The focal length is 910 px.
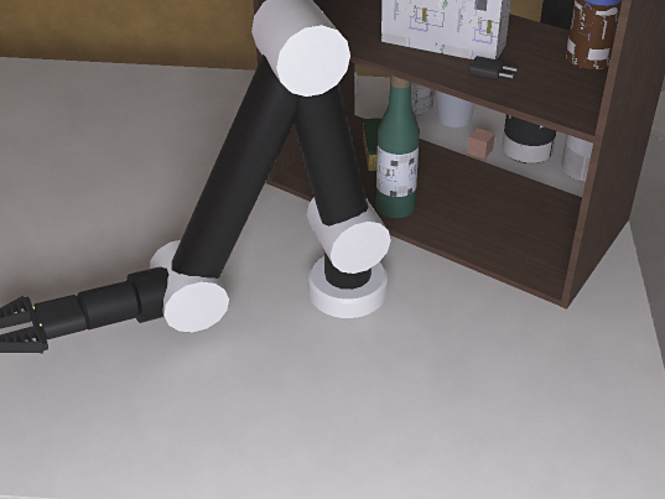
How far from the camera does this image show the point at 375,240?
1142mm

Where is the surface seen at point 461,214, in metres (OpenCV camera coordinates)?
(0.195, -0.053, 1.360)

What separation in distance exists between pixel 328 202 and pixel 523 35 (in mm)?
385

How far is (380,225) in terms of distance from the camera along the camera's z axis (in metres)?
1.129

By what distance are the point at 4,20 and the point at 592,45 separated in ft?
4.602

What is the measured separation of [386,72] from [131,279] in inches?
16.41

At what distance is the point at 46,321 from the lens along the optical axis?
108.1cm

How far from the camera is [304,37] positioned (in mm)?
928

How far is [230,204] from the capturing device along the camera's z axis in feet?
3.499

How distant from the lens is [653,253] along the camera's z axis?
8.791 feet

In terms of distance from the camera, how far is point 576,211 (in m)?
1.364

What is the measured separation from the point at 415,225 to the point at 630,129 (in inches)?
13.69

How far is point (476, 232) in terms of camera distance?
52.28 inches

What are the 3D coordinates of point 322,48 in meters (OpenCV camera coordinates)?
(-0.010, -0.209, 0.944)

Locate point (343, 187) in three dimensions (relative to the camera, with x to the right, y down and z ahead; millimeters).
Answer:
(14, -74, 1087)

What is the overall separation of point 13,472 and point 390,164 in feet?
2.064

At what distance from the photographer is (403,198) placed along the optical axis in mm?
1333
